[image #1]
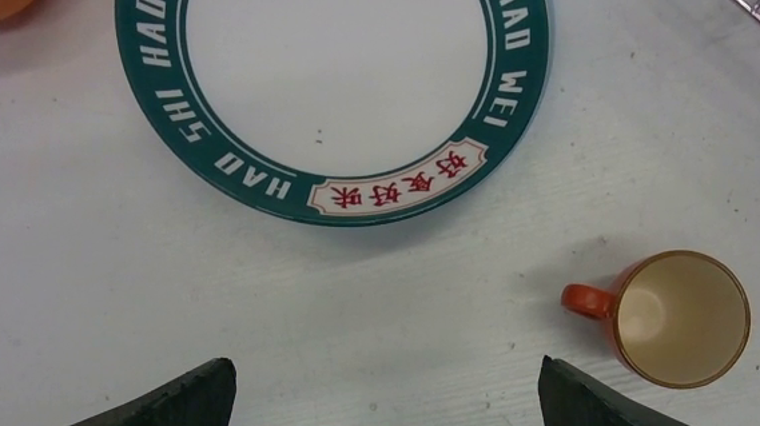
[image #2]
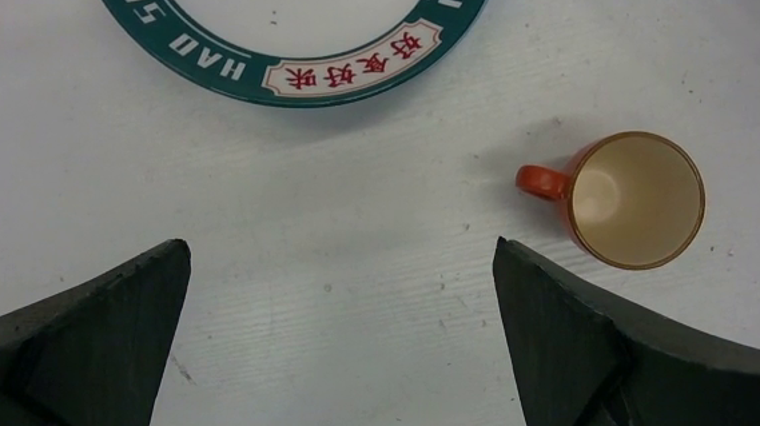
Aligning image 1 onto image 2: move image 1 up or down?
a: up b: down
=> a: up
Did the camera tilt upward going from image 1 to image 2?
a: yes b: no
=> b: no
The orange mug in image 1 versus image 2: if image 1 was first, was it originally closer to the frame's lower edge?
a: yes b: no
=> a: yes
